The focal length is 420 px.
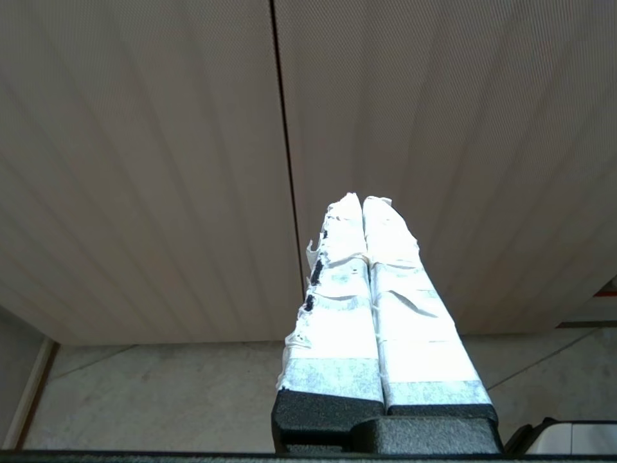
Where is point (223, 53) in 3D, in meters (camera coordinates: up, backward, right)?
(0.113, -0.270, -0.054)

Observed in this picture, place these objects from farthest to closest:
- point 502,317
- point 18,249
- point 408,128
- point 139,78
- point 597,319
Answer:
point 597,319
point 502,317
point 18,249
point 408,128
point 139,78

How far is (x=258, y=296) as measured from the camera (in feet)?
1.83

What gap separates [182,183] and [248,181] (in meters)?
0.06

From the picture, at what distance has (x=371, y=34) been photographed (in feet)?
0.85

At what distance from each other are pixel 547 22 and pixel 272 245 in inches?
12.26

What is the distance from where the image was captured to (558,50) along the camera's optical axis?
0.27m

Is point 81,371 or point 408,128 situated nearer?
point 408,128

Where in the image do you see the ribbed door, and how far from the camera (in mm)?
[107, 160], 351 mm

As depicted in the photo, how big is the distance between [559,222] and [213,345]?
0.58m

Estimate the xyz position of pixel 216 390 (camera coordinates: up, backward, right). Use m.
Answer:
(-0.268, -0.710, -0.154)

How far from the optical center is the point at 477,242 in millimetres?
455

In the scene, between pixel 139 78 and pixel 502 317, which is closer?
pixel 139 78

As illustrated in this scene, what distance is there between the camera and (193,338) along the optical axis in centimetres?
69.0

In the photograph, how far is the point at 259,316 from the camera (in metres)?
0.61

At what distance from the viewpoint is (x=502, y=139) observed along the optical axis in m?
0.33

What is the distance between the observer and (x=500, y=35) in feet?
0.84

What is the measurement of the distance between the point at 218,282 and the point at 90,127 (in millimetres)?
254
